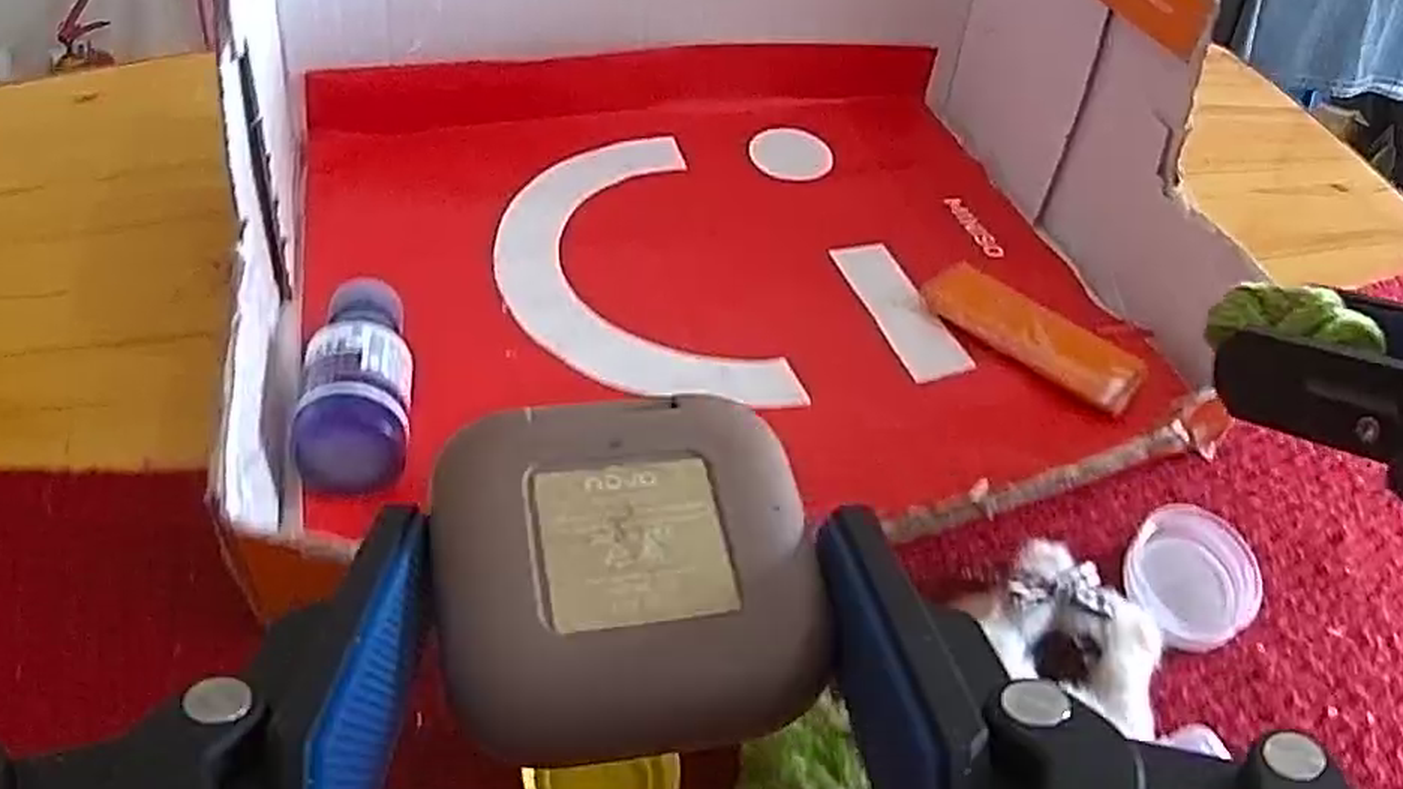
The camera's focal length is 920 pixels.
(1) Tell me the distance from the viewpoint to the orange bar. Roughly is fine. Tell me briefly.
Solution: Maybe 26cm.
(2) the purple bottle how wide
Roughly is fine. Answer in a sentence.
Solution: It's about 3cm across.
